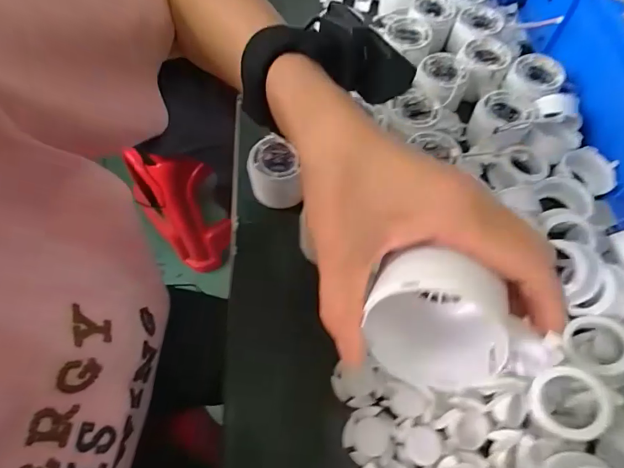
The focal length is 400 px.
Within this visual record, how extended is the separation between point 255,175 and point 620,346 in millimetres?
333

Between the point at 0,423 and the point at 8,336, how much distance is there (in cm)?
4.3

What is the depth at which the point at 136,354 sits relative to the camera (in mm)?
270

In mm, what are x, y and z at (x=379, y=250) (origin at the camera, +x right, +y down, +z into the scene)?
(29, 7, 173)

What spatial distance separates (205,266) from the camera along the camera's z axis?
1150 mm

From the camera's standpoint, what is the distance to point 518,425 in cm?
30.3

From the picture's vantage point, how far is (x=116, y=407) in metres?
0.253

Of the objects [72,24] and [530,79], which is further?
[530,79]

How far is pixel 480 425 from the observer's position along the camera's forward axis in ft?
1.001

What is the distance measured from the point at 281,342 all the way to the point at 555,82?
413 millimetres

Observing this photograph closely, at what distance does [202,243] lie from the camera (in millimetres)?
1069

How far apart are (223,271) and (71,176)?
37.57 inches

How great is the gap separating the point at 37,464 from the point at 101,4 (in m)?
0.261

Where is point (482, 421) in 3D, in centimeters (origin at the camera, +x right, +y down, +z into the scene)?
(13.0, 14.3, 30.5)

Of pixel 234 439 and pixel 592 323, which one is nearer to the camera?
pixel 592 323

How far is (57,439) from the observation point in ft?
0.733

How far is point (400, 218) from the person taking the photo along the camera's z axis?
16.8cm

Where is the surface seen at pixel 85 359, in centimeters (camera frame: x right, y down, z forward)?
(-12.7, 7.0, 22.5)

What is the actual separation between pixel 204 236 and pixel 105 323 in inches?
32.55

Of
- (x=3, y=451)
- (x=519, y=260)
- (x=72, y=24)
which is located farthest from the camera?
(x=72, y=24)

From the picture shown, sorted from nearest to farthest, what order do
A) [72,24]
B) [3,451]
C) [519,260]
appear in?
1. [519,260]
2. [3,451]
3. [72,24]

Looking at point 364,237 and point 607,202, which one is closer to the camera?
point 364,237

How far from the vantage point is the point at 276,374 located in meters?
0.436
